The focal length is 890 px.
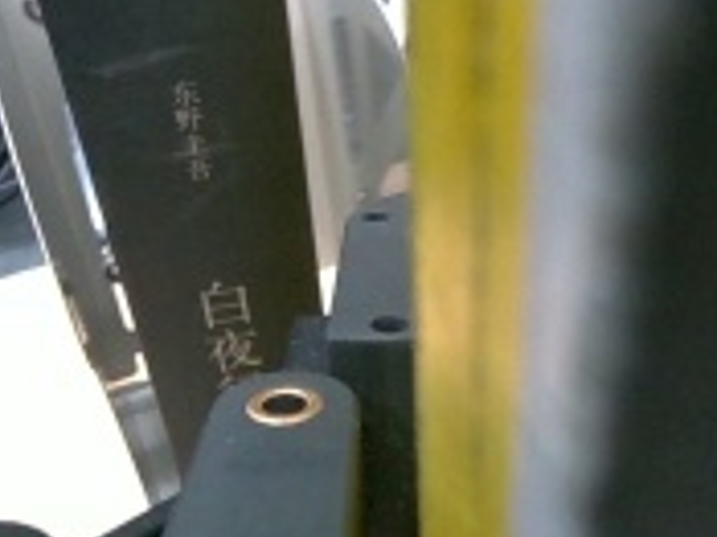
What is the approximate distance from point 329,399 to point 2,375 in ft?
1.088

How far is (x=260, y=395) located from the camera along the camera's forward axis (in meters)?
0.080

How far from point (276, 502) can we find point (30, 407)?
1.037ft

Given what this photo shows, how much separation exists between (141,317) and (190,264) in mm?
15

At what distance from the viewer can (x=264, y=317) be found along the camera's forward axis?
0.182 m

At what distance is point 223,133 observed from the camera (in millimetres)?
162

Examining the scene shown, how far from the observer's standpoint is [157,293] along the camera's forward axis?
0.177 m

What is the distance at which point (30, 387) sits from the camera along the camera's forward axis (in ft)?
1.209

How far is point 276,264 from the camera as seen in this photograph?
0.580ft

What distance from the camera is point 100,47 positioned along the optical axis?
152 millimetres

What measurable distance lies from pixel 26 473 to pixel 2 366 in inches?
2.66

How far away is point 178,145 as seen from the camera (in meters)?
0.163

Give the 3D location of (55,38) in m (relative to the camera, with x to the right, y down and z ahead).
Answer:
(-0.049, -0.037, 0.151)

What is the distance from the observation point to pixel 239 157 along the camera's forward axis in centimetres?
16.5

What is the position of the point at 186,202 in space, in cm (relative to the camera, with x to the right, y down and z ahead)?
(-3.1, -1.2, 16.8)

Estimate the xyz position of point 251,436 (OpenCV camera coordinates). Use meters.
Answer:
(-0.009, 0.014, 0.074)
